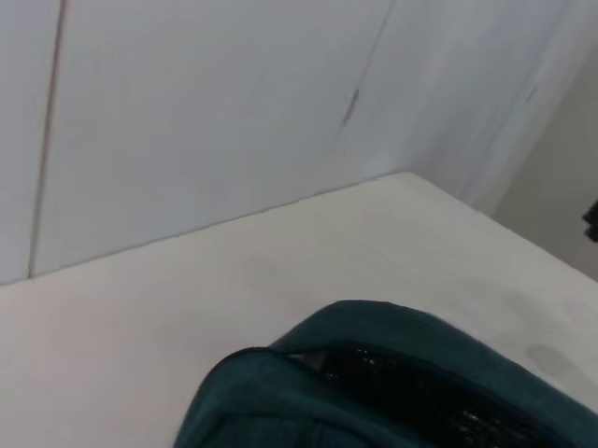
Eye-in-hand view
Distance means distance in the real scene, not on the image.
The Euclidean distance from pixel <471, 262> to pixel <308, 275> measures 26.1 centimetres.
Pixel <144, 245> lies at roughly 51.3 centimetres from the camera.
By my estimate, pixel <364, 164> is 77.1 centimetres from the camera.
